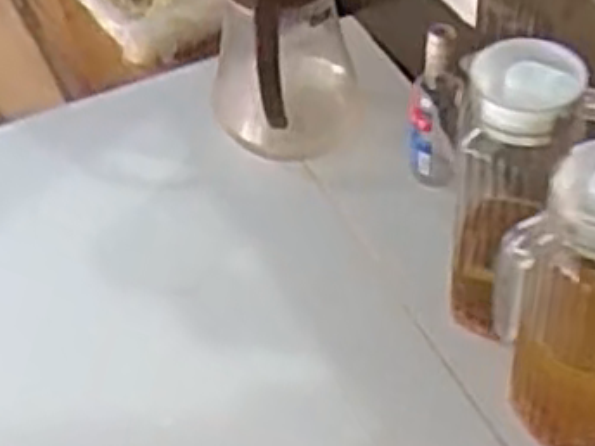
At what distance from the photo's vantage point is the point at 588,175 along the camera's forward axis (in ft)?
2.183

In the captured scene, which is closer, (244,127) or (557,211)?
(557,211)

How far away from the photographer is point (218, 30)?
1119mm

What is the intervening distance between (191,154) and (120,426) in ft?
0.915

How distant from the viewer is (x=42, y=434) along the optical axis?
0.863 meters

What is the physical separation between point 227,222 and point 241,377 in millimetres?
160

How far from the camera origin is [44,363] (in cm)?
91.3

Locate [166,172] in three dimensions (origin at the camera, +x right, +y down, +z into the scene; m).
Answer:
(-0.115, -0.045, 1.027)

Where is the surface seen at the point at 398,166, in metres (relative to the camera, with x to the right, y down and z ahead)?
(0.091, -0.051, 1.026)

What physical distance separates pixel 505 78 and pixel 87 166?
0.458m

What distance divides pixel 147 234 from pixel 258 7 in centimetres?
21.4

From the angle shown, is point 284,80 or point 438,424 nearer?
point 438,424

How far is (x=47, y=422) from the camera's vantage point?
872 mm

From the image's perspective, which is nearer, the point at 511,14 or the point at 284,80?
the point at 511,14

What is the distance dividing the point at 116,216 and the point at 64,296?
8.8 cm

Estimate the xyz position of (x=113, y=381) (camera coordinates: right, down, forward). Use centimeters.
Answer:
(-14.1, 12.2, 89.5)

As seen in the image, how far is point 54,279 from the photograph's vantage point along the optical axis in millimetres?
967

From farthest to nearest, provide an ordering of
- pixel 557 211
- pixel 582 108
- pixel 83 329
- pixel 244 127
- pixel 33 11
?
pixel 33 11 → pixel 244 127 → pixel 83 329 → pixel 582 108 → pixel 557 211

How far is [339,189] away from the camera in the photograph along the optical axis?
100.9cm

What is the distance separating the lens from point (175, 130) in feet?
3.457

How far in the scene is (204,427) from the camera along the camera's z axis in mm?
852

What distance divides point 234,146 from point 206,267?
135 millimetres

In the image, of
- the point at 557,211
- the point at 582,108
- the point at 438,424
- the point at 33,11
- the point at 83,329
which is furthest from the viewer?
the point at 33,11
